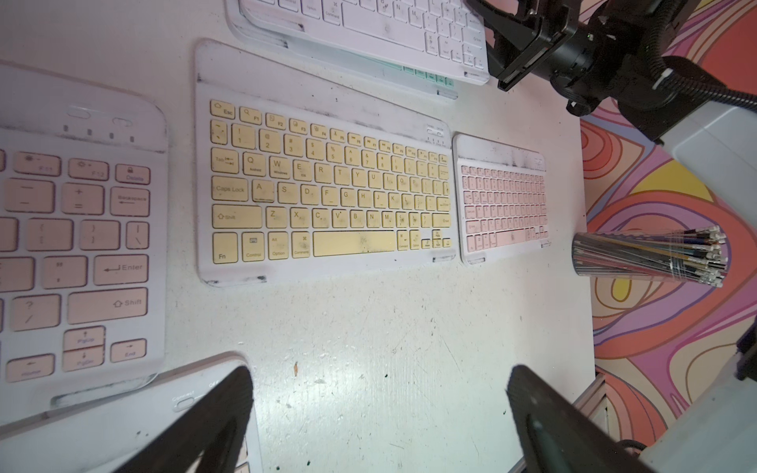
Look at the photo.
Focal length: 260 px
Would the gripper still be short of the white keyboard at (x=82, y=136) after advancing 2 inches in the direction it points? Yes
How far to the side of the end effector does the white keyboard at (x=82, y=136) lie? 6.0 inches left
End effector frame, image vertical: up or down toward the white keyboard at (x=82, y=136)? Up
